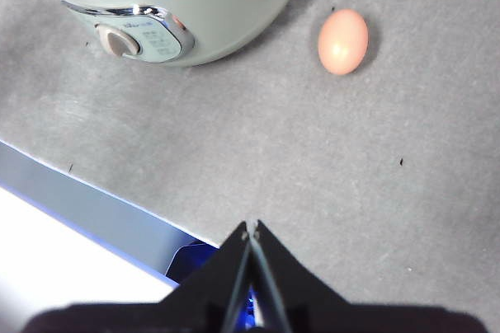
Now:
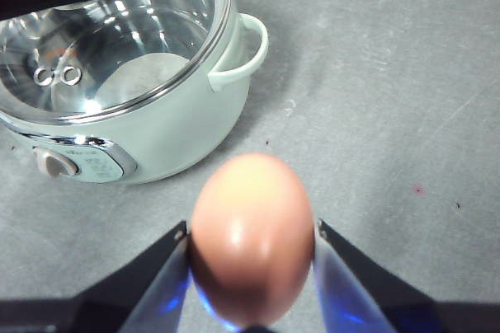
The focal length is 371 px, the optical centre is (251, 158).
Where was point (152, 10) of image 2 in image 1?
out of view
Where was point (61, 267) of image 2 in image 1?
[140, 147]
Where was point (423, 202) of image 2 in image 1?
out of view
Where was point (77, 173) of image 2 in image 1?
[139, 52]
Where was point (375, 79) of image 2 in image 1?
out of view
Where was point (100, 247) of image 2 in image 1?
[172, 128]
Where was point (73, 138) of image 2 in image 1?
[129, 9]
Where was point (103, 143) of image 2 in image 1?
[157, 12]
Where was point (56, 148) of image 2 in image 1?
[115, 23]
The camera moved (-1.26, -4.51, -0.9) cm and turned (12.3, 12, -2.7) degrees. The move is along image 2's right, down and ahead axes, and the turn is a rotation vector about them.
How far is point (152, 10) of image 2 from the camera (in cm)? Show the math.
In image 1: out of view, so can't triangulate
Depth by eye ≈ 41.6 cm
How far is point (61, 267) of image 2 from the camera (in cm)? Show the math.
In image 1: (140, 147)
Lens distortion: small
Corrected for the turn = (140, 147) rotated by (-12.3, -12, 2.7) degrees = (44, 223)
Disparity in y = 223 − 267 = -44 px
Pixels from centre = 223 − 158 = 65 px
Depth = (focal length × move down − pixels from centre × move ahead) / disparity = (371 × (-4.51) − 65 × (-0.9)) / (-44) = (-1673.21 − (-58.5)) / (-44) = -1614.71 / (-44) = 36.7 cm
